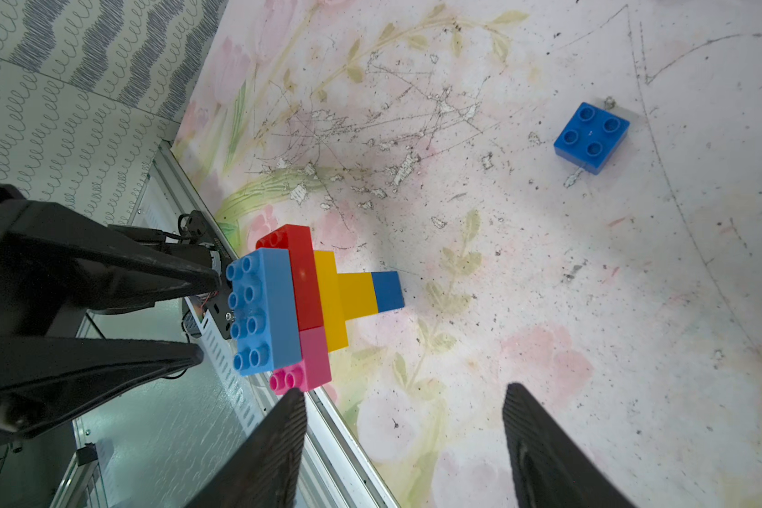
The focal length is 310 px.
**How far must the end effector travel sideways and vertically to aim directly at the loose blue brick, in inches? Roughly is fine.**
5 inches right and 2 inches up

**How much approach distance remains between the fingertips and the loose blue brick, in inches? Roughly is fine.**
~6 inches

**Align with the red block: left or right?**
left

**How deep is the red block relative to the fingertips, in the gripper's pointing direction, in inches? Roughly is fine.**
~3 inches

